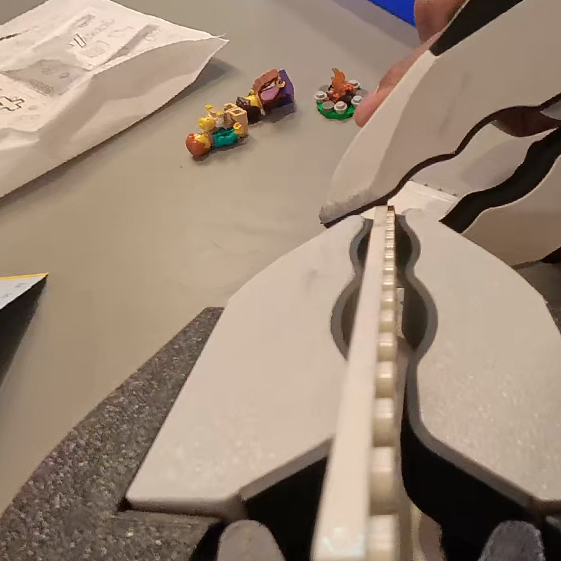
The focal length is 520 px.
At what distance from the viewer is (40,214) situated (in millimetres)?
302

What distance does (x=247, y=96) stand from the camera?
0.315m

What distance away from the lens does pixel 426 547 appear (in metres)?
0.160

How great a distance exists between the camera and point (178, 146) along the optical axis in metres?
0.319

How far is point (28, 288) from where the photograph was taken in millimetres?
256

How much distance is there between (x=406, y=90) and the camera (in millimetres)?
134
